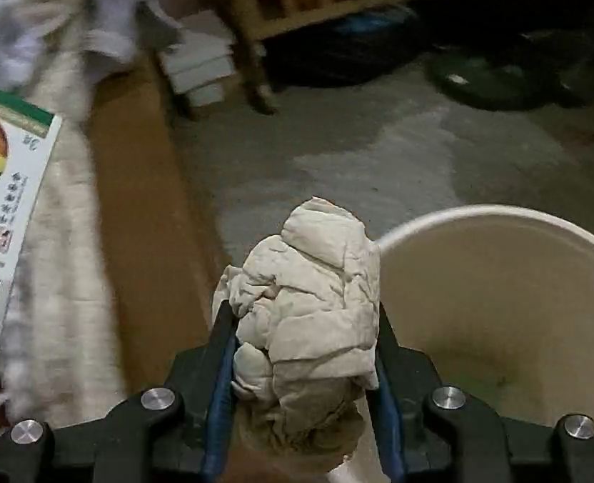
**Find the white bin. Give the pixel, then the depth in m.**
(539, 340), 0.396 meters

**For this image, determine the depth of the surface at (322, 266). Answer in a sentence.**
From where the picture was taken, the surface at (322, 266) is about 0.102 meters away.

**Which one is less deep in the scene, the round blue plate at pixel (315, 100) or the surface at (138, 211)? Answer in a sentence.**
I don't see any round blue plate in this image.

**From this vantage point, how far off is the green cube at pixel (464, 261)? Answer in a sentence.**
The camera can't see the green cube from here.

